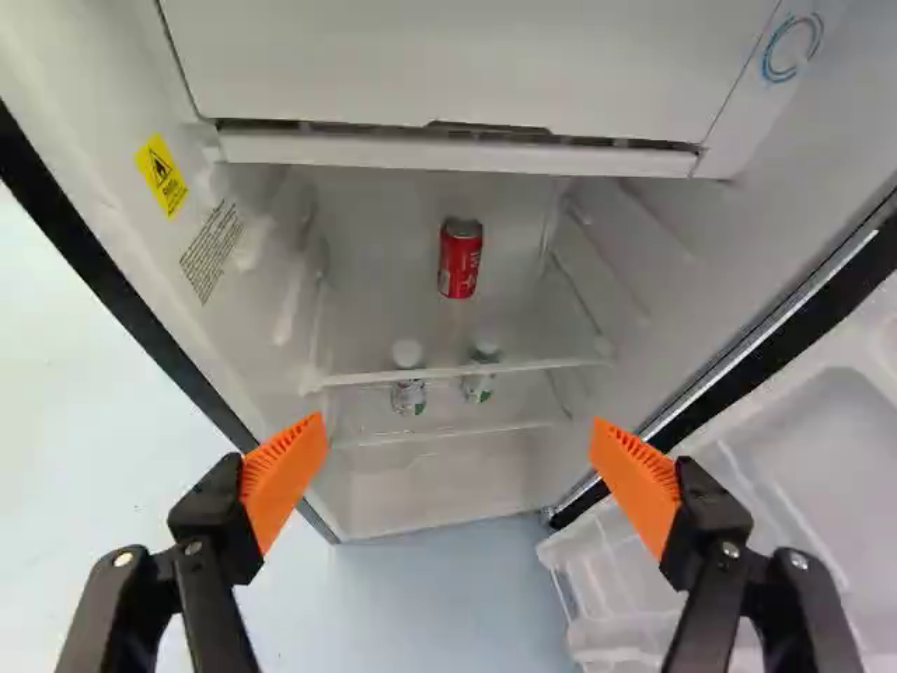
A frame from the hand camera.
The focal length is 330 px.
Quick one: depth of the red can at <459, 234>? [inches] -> In camera coordinates, the red can at <459, 234> has a depth of 16.9 inches.
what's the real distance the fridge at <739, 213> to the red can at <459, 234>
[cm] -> The segment joining the fridge at <739, 213> and the red can at <459, 234> has a length of 28.3 centimeters.
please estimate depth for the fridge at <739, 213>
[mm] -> Relative to the camera, the fridge at <739, 213> sits at a depth of 274 millimeters.
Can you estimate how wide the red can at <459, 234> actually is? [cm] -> The true width of the red can at <459, 234> is 5.3 centimeters.
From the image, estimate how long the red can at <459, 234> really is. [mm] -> Tip to tip, the red can at <459, 234> measures about 106 millimeters.
